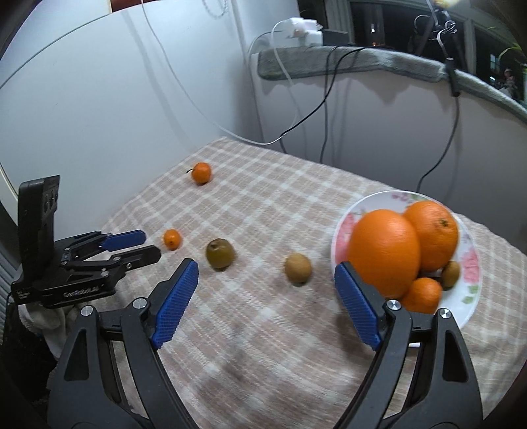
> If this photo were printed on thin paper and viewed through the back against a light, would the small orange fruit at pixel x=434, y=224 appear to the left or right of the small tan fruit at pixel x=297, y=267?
left
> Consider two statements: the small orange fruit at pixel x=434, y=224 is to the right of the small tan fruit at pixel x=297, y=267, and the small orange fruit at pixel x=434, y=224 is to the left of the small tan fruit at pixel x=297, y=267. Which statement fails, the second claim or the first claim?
the second claim
